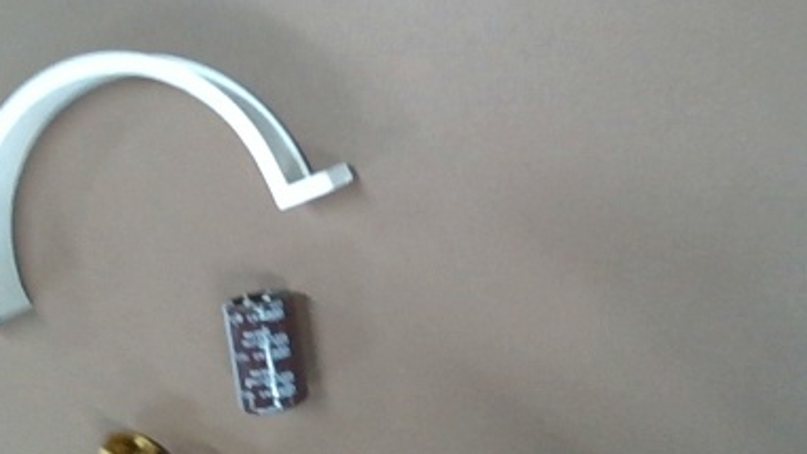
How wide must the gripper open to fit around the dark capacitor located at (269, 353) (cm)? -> That'd be about 2.7 cm.
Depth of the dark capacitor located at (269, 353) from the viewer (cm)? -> 33.6 cm or so.
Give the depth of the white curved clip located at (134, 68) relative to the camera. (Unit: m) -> Approximately 0.340 m.
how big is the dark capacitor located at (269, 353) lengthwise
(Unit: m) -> My estimate is 0.052 m.
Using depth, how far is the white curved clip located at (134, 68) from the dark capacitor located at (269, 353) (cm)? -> Roughly 13.1 cm.
